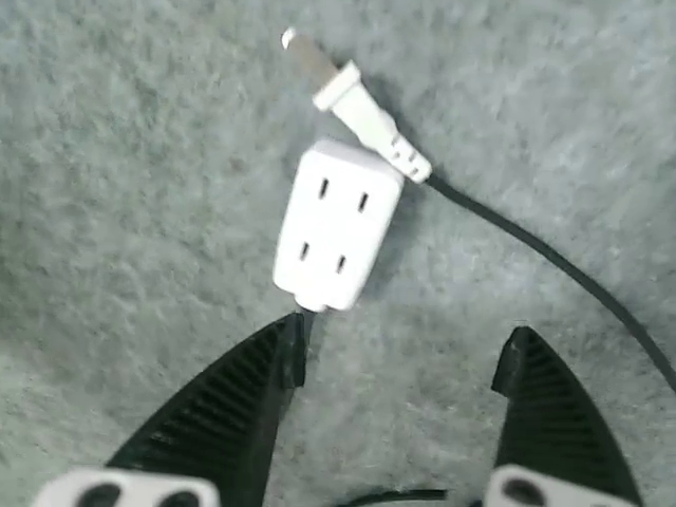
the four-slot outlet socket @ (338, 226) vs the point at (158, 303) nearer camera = the four-slot outlet socket @ (338, 226)
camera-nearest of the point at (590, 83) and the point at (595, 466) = the point at (595, 466)
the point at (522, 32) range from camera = 13.0 cm
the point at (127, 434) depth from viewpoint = 23.8 cm
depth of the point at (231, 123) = 15.6 cm
